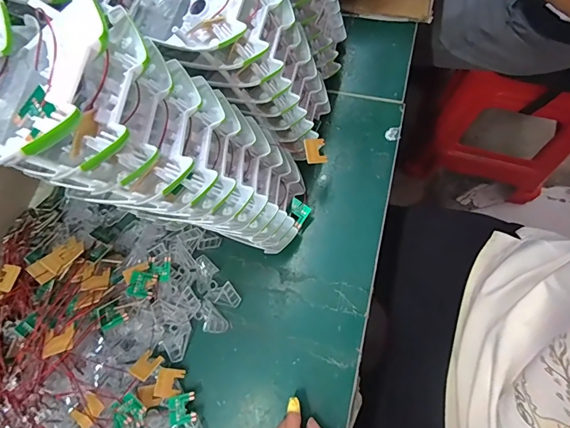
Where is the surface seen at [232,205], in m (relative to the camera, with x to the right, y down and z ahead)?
(-0.042, -0.009, 0.322)

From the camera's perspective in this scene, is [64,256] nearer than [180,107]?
No

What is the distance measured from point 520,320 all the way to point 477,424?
126 millimetres

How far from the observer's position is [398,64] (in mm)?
488

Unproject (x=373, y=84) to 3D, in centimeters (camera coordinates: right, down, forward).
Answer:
(11.4, -16.9, 48.4)

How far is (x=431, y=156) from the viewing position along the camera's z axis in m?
1.130

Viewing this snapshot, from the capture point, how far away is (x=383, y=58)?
0.492m

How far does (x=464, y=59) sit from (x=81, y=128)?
680 millimetres

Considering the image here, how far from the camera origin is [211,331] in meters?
0.431

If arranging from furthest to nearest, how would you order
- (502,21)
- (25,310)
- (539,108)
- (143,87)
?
(539,108) > (502,21) > (25,310) > (143,87)

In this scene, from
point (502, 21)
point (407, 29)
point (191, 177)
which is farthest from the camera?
point (502, 21)

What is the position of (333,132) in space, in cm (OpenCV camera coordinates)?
(6.1, -10.2, 46.9)

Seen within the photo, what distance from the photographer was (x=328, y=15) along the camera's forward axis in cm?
44.8

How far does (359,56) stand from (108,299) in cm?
41.1

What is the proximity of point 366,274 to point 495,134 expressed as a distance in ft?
3.269

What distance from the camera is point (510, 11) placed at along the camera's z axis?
1.947ft

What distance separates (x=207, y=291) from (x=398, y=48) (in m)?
0.385

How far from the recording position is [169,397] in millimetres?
405

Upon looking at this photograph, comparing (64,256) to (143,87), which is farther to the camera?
(64,256)

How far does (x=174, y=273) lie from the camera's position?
0.438 meters

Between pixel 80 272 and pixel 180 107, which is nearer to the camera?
pixel 180 107

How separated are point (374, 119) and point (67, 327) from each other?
39.1cm

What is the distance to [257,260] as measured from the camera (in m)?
0.445
